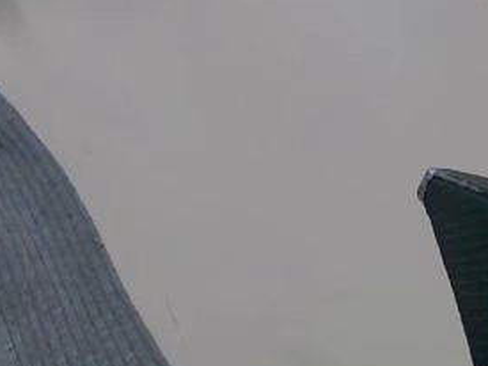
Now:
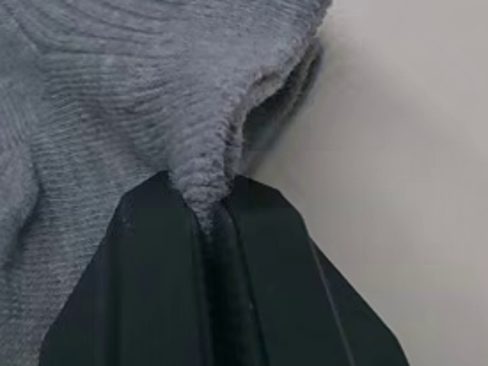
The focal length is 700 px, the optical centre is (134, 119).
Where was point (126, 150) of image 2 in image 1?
out of view
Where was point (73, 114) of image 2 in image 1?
out of view
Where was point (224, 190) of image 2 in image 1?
out of view
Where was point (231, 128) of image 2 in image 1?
out of view
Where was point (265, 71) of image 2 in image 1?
out of view
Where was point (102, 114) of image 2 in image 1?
out of view
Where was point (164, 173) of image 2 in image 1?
out of view
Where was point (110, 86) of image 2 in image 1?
out of view
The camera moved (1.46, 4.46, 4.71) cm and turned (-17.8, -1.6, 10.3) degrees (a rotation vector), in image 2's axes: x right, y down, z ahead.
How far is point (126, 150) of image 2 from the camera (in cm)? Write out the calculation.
Same point in image 1: out of view, so can't triangulate
Depth by eye ≈ 10.2 cm
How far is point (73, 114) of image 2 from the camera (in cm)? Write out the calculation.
Same point in image 1: out of view, so can't triangulate
Depth by eye ≈ 10.8 cm
